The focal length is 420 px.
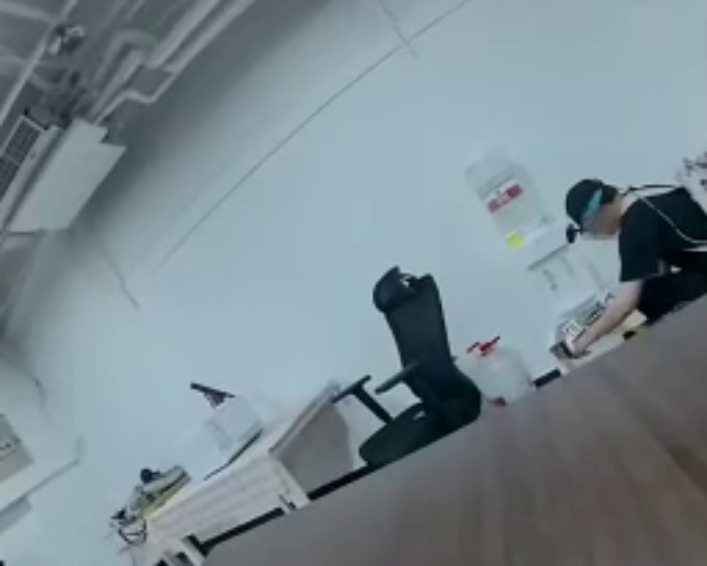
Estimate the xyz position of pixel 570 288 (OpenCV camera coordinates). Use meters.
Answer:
(1.055, -0.008, 1.920)

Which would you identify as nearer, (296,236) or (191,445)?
(191,445)

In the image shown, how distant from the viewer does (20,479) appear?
9.430 ft

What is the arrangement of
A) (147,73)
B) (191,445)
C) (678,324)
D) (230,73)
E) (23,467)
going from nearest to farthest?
(678,324), (191,445), (147,73), (230,73), (23,467)

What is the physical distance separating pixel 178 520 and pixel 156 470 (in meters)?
1.407

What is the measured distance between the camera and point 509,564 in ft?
0.993

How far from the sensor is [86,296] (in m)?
3.166

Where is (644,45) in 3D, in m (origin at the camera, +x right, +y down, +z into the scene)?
(1.478, -1.340, 1.885)

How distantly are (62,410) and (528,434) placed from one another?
4.342 metres

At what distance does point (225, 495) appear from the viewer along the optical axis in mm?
1802

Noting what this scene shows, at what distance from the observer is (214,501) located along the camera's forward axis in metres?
1.832

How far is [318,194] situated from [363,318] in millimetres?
769

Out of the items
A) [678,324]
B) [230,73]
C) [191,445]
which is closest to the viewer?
[678,324]

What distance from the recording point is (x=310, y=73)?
244.7 centimetres

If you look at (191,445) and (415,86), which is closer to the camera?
(191,445)

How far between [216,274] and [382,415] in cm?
147.5

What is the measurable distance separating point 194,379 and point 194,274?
0.756 m

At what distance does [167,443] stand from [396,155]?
8.873 feet

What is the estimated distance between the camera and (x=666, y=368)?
0.429 metres

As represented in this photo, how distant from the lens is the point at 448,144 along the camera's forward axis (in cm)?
225.0

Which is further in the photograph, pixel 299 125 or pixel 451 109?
pixel 299 125

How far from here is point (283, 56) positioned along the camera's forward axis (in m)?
2.489

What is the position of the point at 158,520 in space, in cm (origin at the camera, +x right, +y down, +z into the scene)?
(-113.2, 128.0, 199.1)
